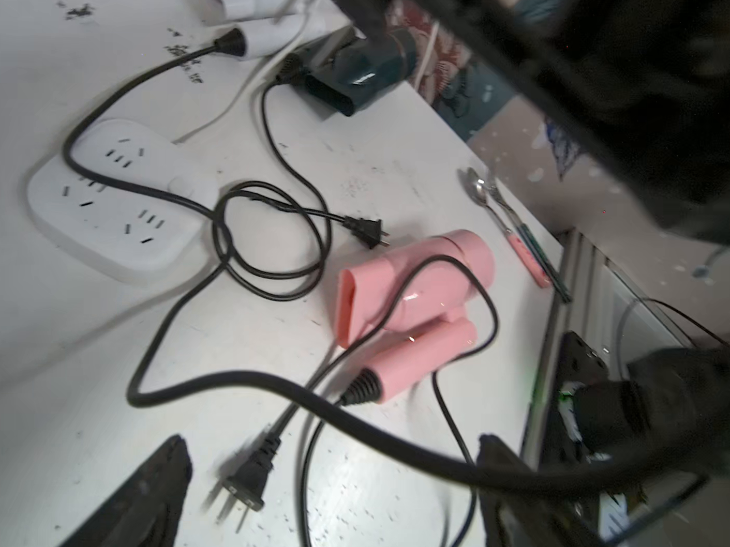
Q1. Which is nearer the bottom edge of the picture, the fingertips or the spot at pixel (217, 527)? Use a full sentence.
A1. The spot at pixel (217, 527) is nearer the bottom of the picture than the fingertips.

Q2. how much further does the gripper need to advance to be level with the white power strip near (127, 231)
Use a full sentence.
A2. Depth-wise, along the approach, the white power strip near (127, 231) lies in front of the fingers by 0.148 metres.

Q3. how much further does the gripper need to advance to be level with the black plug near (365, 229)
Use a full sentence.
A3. Depth-wise, along the approach, the black plug near (365, 229) lies in front of the fingers by 0.256 metres.

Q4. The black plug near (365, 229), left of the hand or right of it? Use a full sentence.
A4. To center on the black plug near (365, 229), the arm must translate right.

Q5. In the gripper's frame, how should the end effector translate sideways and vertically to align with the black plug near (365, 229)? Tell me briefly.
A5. Go 0.035 metres to the right and 0.048 metres down.

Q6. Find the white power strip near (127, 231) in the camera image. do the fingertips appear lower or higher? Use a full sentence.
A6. In the camera image, the fingertips appear lower than the white power strip near (127, 231).

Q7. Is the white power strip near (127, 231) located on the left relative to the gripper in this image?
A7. Yes

